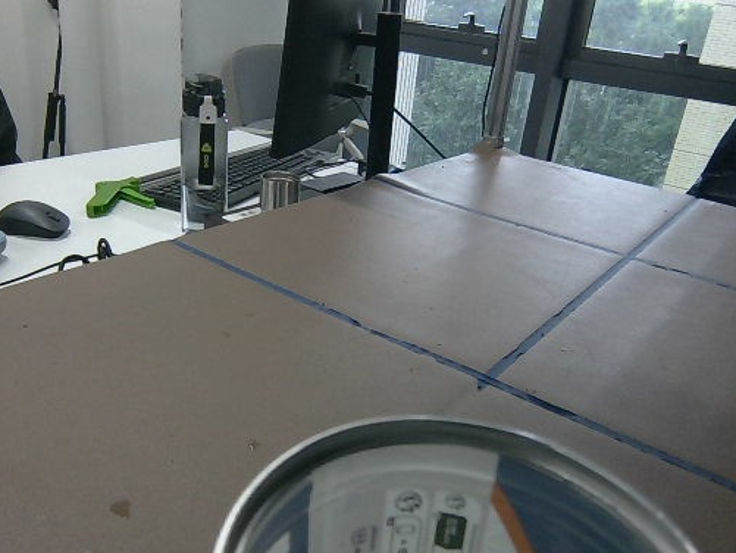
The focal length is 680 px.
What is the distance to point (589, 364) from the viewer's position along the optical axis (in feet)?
1.971

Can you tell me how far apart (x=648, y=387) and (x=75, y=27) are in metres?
2.449

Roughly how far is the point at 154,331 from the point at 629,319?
0.462 metres

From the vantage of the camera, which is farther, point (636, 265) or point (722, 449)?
point (636, 265)

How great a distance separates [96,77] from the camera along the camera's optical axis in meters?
2.471

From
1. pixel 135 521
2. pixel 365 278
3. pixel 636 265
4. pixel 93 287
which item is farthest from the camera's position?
pixel 636 265

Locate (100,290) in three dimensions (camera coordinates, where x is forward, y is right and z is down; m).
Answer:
(0.634, -0.250, 0.013)

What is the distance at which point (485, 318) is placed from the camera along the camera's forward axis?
0.663 metres

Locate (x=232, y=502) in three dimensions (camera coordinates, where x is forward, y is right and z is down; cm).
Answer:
(39.8, -8.0, 13.4)

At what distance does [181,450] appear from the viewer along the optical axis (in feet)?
1.434

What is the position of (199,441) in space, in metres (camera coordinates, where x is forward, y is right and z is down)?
(0.447, -0.112, 0.110)

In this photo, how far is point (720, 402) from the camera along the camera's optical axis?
1.858ft

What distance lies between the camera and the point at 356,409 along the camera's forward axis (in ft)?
1.639

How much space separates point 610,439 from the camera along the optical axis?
50.1cm

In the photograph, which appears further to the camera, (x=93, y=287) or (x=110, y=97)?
(x=110, y=97)

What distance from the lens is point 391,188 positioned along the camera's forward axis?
103.8 cm

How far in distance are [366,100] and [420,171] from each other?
203 millimetres

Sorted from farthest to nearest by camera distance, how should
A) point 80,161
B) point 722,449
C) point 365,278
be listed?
point 80,161
point 365,278
point 722,449

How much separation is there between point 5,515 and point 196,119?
69.2 cm

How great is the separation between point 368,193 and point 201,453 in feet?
2.064

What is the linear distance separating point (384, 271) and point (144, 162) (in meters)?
0.827

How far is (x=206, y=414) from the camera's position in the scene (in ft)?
1.564

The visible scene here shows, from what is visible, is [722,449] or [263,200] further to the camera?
[263,200]
